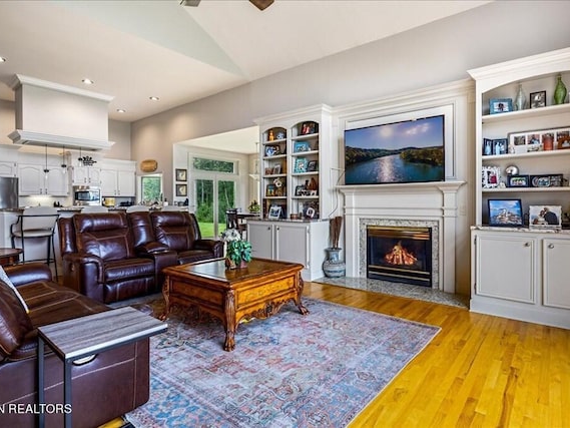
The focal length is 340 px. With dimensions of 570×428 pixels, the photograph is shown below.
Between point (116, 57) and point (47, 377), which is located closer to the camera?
point (47, 377)

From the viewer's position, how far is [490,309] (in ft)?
11.0

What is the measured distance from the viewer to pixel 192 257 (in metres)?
4.42

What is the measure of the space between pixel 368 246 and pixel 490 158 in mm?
2013

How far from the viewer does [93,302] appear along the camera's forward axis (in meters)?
2.37

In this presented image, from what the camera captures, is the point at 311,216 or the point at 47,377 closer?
the point at 47,377

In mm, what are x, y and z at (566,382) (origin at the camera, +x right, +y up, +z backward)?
(1792, -1071, -2074)

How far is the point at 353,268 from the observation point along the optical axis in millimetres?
5089

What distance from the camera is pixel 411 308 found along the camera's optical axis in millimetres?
3608

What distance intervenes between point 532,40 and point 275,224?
13.0 ft

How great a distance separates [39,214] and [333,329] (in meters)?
4.98

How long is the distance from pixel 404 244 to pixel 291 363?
284cm

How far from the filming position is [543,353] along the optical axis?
2.49 m

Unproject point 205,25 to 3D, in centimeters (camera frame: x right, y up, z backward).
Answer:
(-130, 312, -562)

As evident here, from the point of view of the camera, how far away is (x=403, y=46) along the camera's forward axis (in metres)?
4.61

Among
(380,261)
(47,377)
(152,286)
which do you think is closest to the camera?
(47,377)

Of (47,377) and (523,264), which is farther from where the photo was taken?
(523,264)

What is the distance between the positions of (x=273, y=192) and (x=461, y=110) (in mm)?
3132

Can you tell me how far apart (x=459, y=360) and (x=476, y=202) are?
6.32 feet

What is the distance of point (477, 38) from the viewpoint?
3.99 m

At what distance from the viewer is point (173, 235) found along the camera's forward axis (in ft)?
15.8

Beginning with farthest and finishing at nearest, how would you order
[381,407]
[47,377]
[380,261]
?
[380,261], [381,407], [47,377]

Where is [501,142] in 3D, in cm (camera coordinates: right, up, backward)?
(241, 79, -365)
